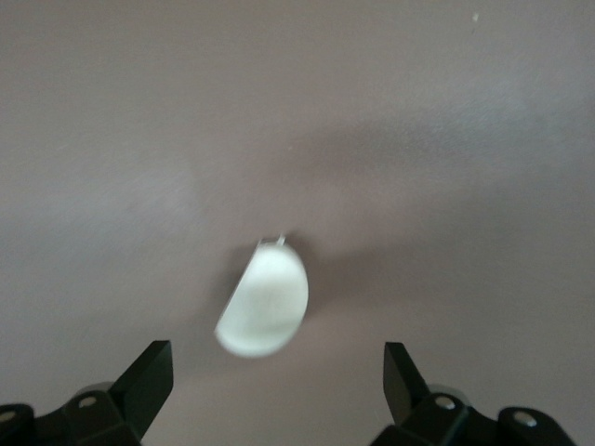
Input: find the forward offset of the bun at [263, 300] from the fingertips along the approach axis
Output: The bun at [263, 300]: 29 millimeters.
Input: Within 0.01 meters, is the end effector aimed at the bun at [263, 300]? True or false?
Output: false
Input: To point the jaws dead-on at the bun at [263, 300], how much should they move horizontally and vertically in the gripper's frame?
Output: It's 9 millimeters left and 21 millimeters up.
